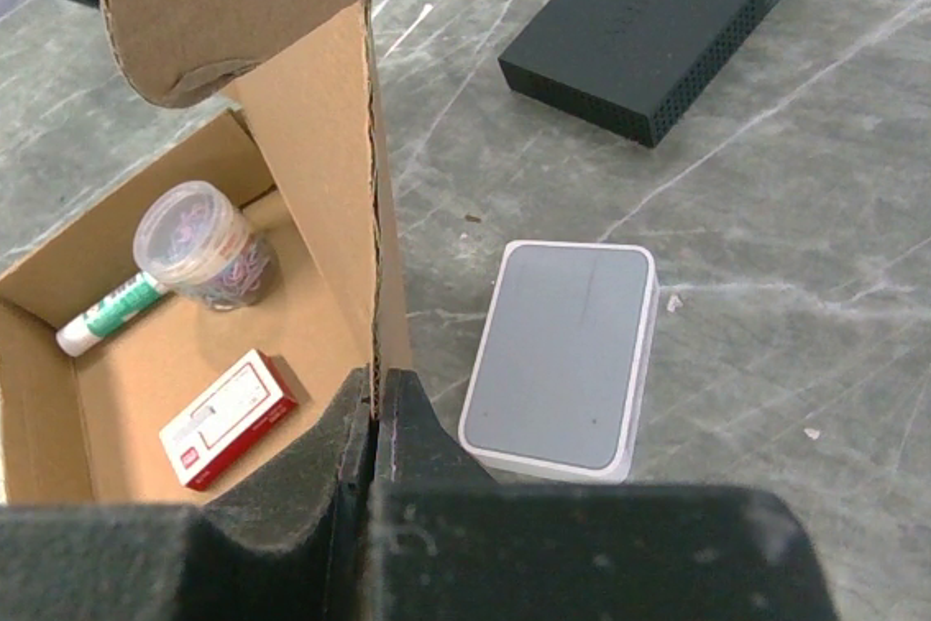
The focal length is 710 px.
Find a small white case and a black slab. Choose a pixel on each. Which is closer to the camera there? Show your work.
Small white case: pixel (564, 354), depth ≈ 30.2 cm
Black slab: pixel (667, 4), depth ≈ 36.4 cm
Compare the depths: 30.2 < 36.4
Closer to the camera: small white case
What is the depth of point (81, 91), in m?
0.610
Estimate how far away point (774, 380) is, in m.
0.286
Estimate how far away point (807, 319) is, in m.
0.292
